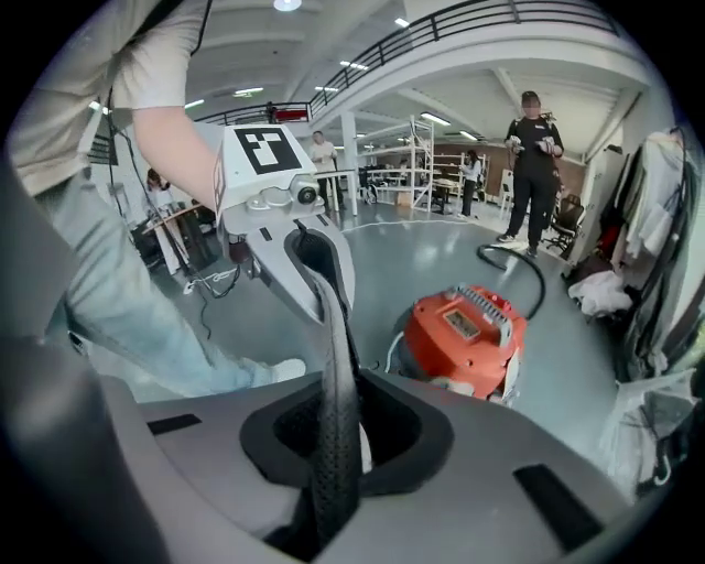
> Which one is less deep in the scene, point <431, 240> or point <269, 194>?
Between point <431, 240> and point <269, 194>, the one closer to the camera is point <269, 194>.
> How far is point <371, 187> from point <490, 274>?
Straight-line distance, point <371, 187> to point <490, 274>: 129.7 in.
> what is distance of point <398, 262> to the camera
Relative to the camera, point <398, 262> sits at a depth of 53.2 in.
